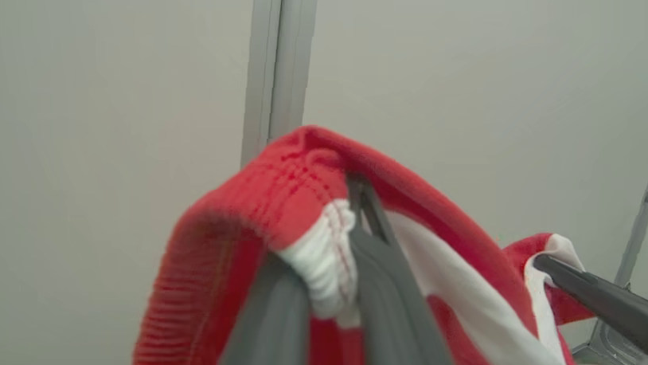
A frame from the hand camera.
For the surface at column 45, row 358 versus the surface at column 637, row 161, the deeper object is the surface at column 637, row 161.
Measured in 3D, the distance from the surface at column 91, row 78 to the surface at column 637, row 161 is 98.9 cm.
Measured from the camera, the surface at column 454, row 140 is 52.6 cm away.
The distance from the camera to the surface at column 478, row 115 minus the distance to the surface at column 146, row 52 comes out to 19.9 cm.
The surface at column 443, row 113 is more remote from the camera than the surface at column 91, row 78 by 18.4 cm.
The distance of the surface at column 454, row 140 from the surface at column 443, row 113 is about 4.6 cm.
